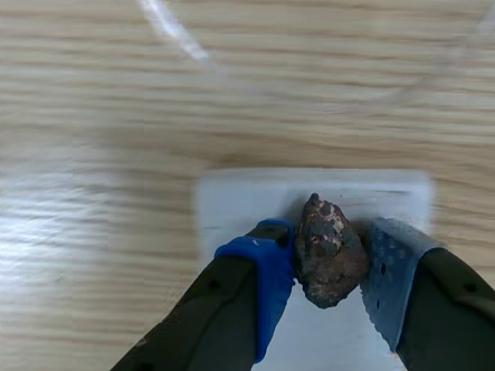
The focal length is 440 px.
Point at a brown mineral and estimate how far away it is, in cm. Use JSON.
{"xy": [331, 254], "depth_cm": 12.4}
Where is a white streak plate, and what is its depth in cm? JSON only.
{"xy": [243, 206], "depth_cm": 11.2}
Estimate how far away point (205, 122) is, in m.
0.114
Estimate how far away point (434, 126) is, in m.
0.112
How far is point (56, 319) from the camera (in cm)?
14.8
